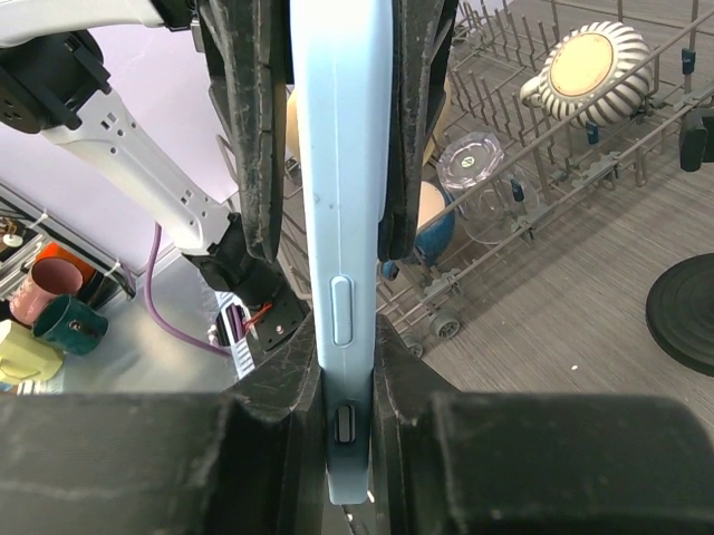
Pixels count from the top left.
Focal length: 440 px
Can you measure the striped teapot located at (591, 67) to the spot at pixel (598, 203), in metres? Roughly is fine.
about 0.14 metres
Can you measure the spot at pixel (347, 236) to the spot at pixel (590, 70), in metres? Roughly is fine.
about 0.44 metres
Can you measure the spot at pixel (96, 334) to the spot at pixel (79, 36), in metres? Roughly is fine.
about 0.56 metres
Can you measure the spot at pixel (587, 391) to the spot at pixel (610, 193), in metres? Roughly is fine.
about 0.22 metres
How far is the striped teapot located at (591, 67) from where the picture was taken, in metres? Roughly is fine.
about 0.41 metres
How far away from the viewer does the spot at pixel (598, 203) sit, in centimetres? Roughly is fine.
about 47 centimetres
